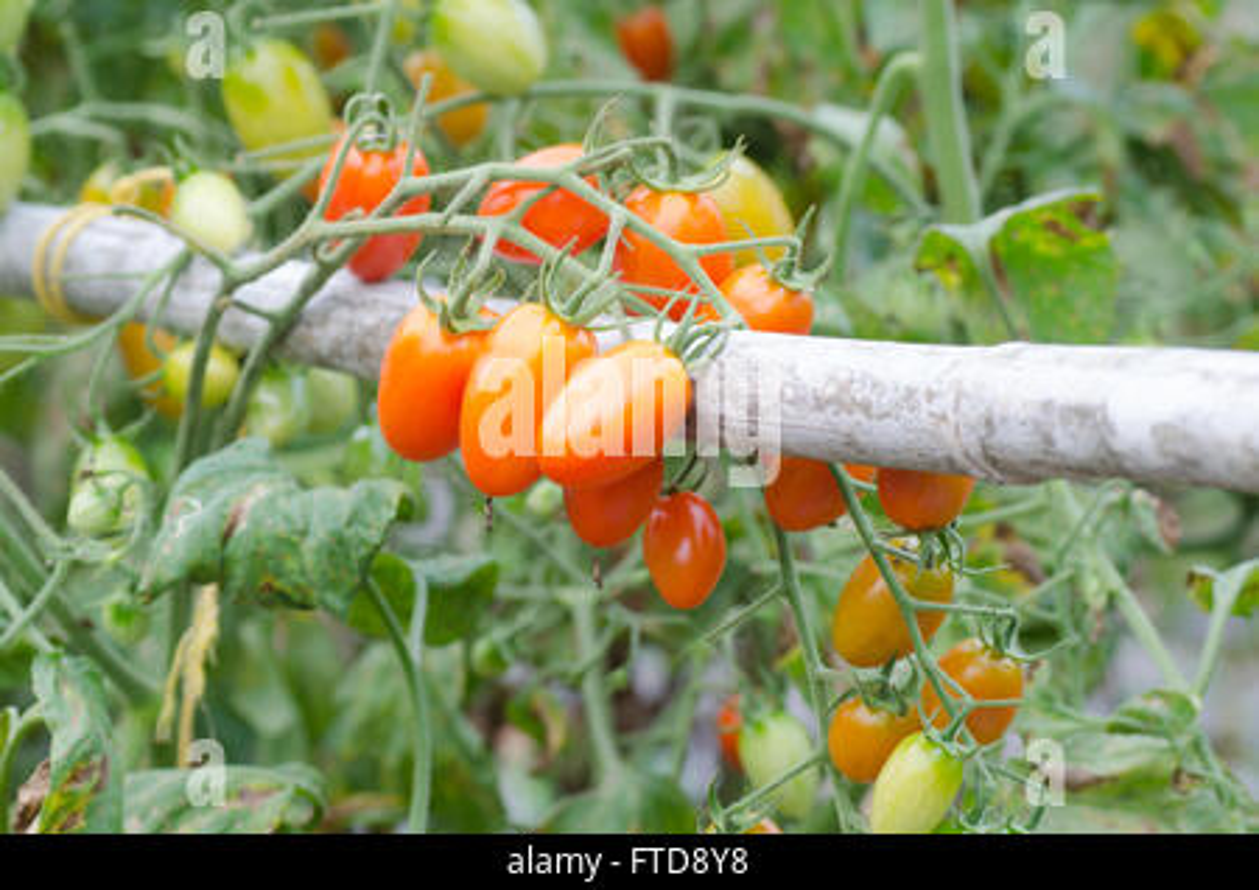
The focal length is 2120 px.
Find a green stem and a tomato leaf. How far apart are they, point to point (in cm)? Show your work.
Green stem: pixel (812, 675), depth ≈ 46.1 cm
Tomato leaf: pixel (269, 533), depth ≈ 48.9 cm
Difference across the image ≈ 12.7 cm
Depth difference = 48.9 − 46.1 = 2.8 cm
Distance = √(difference across the image² + depth difference²) = √(12.7² + 2.8²) = 13.0 cm
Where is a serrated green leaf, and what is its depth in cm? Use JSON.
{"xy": [222, 799], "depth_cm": 53.5}
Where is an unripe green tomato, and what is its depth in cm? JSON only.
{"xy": [278, 99], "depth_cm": 61.6}
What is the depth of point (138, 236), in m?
0.593
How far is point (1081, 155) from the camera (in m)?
0.796
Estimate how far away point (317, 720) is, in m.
0.786
